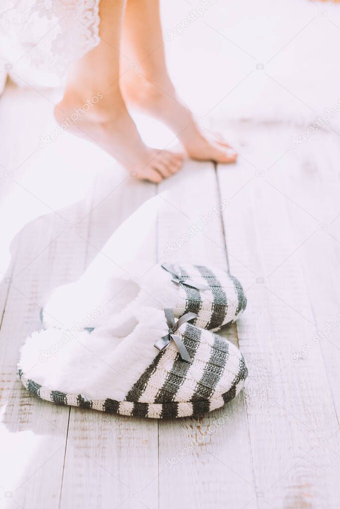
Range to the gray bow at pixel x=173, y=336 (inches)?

31.2 inches

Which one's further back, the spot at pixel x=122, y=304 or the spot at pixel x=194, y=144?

The spot at pixel x=194, y=144

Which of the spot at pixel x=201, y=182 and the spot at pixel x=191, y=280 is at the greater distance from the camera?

The spot at pixel x=201, y=182

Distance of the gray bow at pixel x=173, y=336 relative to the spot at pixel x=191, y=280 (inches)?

3.8 inches

